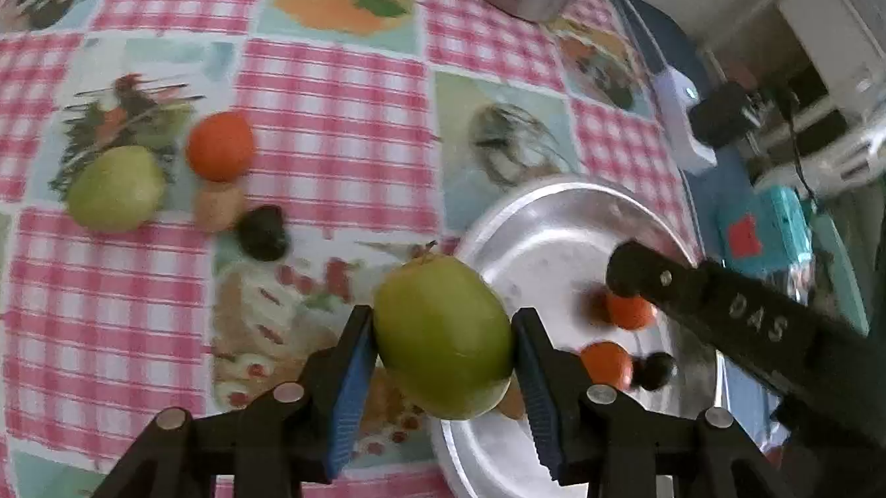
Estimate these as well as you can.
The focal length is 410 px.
- Which direction of camera yaw, right or left, would take the dark fruit at 261,234 farther from the middle of the image?
- Right.
- If I stand where the camera is, which way do I move my hand to go from the dark fruit at 261,234 to the large green fruit at 441,329, left or right?
- Right.
- Using a camera frame where z increases straight out from the lens, is the z value of the large green fruit at 441,329 smaller than that of the dark fruit at 261,234?
- Yes.
